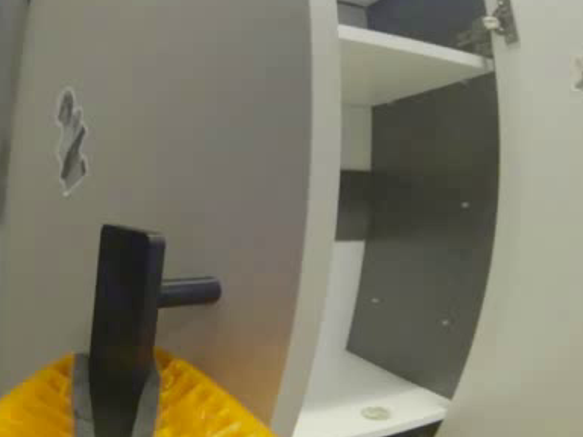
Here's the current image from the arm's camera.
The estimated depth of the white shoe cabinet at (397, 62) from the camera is 0.263 meters.
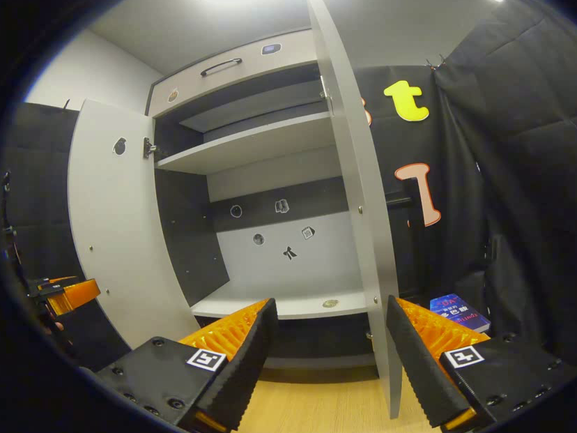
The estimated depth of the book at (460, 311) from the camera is 0.482 meters.
